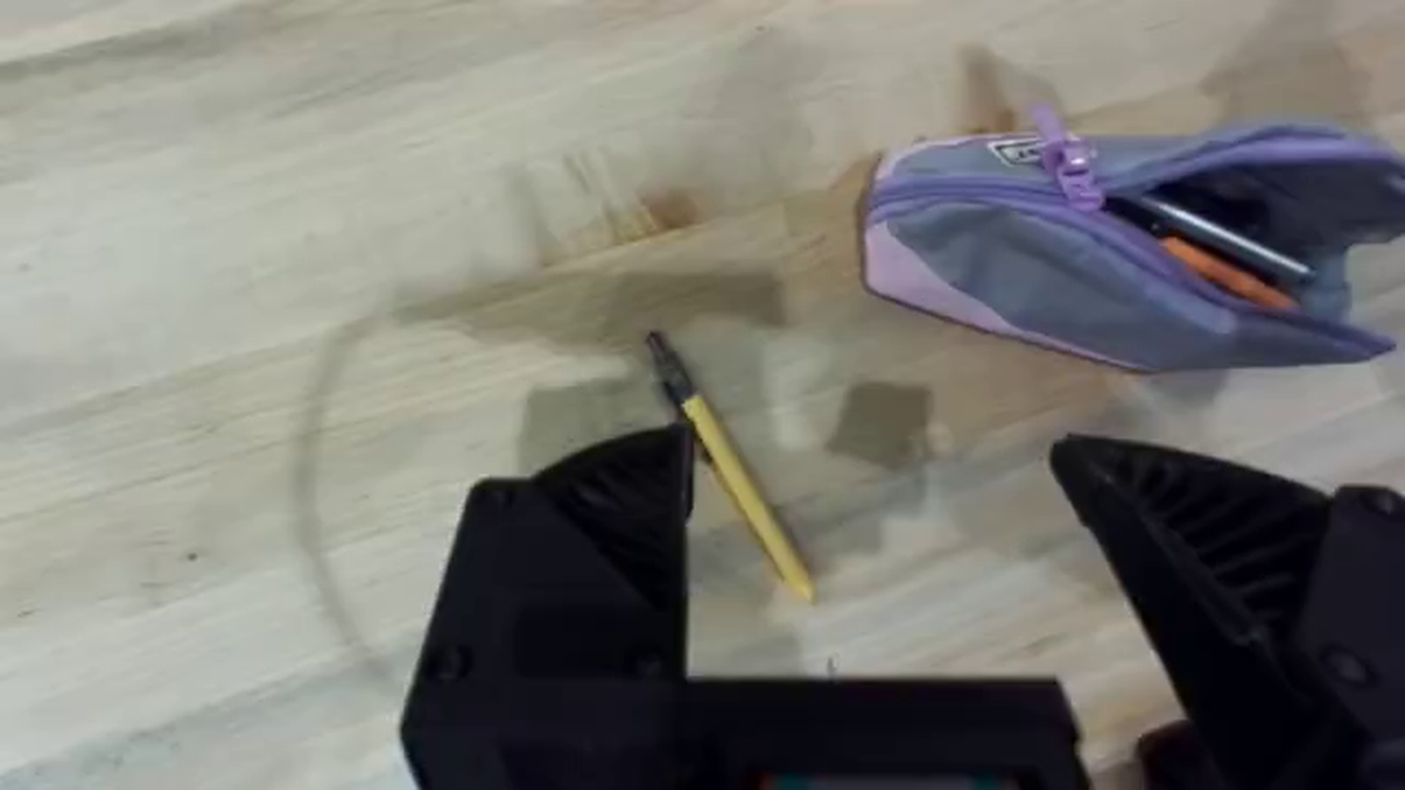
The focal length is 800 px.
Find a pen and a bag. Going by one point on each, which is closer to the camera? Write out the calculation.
Pen: at (729, 468), depth ~ 37.2 cm
Bag: at (1002, 251), depth ~ 31.8 cm
Compare the depths: 31.8 < 37.2
Closer: bag
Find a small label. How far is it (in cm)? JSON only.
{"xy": [1017, 152], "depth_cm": 35.2}
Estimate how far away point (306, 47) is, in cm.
34.6
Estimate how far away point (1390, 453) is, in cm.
43.5
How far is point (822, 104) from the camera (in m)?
0.381
